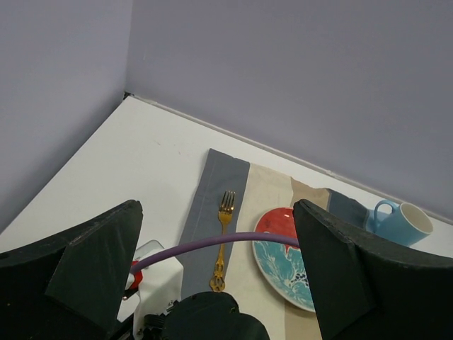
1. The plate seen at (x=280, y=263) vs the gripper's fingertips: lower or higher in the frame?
lower
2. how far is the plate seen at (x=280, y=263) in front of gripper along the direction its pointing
~11.3 centimetres
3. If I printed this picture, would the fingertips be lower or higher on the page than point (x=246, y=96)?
lower
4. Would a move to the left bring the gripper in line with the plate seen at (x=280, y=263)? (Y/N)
N
